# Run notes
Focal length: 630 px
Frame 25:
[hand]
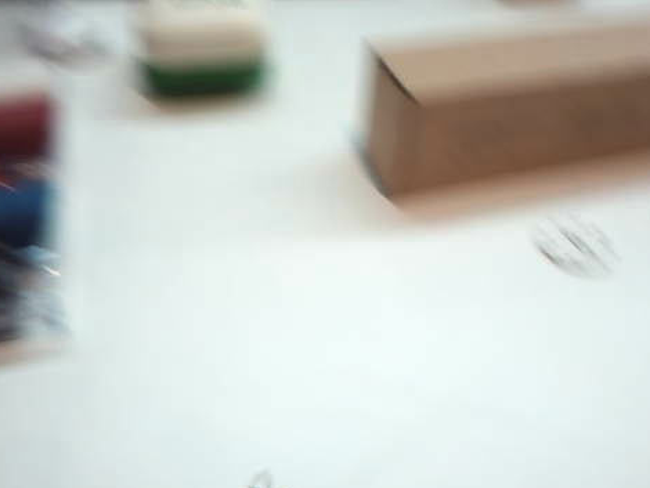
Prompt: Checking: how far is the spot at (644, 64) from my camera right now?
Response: 13.6 in

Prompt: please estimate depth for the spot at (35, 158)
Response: 13.5 in

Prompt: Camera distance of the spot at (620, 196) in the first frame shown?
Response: 14.3 in

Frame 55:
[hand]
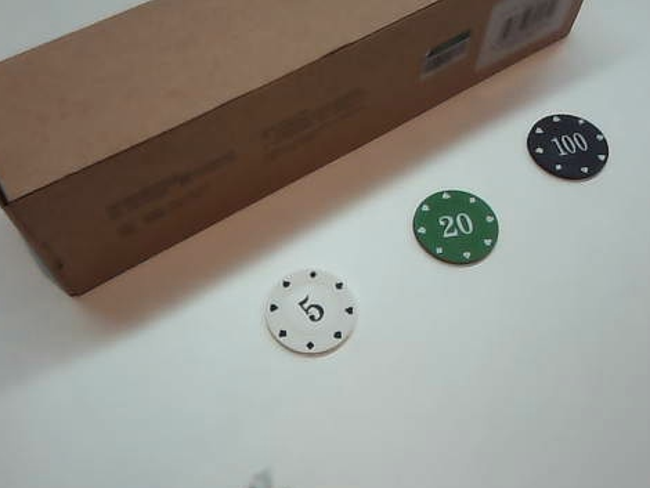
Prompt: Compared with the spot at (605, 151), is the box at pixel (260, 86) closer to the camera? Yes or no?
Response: yes

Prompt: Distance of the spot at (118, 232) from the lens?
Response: 9.8 in

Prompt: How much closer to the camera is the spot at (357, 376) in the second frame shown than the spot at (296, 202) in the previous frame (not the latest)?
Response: 4.0 in

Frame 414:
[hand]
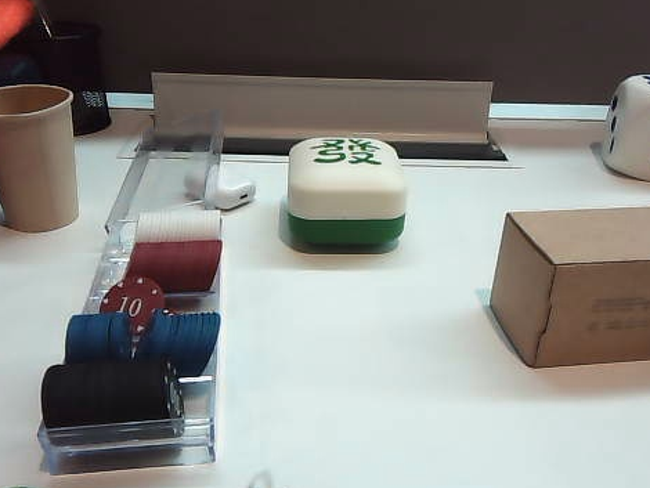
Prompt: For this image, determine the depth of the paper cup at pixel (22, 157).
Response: 17.7 in

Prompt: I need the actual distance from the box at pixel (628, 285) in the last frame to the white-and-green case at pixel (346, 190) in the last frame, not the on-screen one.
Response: 7.4 in

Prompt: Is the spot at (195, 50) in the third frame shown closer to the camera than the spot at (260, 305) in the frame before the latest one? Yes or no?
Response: no

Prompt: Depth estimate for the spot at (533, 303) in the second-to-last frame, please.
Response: 10.6 in

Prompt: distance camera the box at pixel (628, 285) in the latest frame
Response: 13.2 in

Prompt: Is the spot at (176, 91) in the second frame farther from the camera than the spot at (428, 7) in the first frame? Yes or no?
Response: no

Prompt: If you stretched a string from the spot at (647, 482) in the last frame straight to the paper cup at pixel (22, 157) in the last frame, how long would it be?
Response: 17.0 in

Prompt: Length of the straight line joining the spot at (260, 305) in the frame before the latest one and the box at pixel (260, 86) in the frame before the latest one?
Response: 3.5 in

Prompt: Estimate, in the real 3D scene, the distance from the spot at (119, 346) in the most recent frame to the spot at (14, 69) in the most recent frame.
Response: 14.4 in

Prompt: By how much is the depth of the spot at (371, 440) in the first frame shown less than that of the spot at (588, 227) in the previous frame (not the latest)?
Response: 1.7 in

